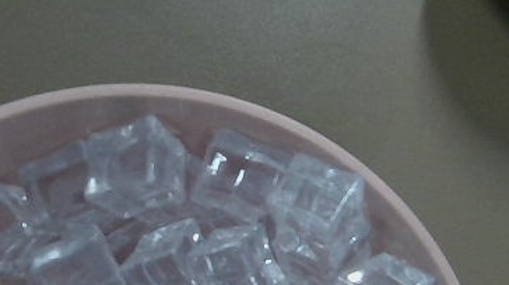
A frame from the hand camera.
Suppose a robot must pull the settled cube @ 136,159, not push it, so it lines up with the image centre. Which side of the settled cube @ 136,159 should the gripper hold, right or left? -> right
Which way must the camera pan, left or right, for the settled cube @ 136,159 to arrive at the middle of the frame? -> left
